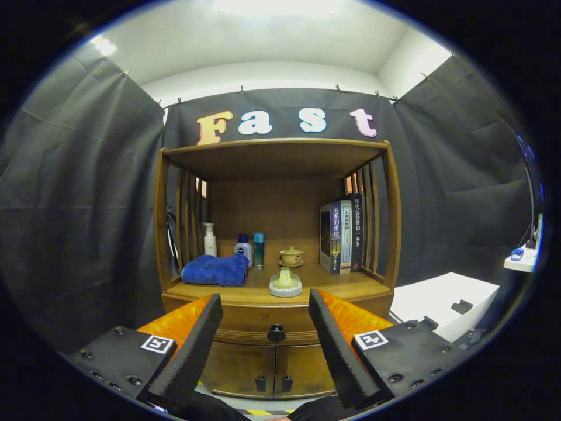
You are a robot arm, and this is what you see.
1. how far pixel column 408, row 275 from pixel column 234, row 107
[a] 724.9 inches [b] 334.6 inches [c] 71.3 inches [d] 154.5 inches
[c]
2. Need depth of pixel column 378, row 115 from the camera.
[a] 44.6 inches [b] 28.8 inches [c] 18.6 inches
[a]
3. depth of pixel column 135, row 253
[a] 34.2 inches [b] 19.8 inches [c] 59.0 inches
[a]
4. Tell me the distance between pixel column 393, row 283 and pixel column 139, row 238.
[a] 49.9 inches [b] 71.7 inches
[a]
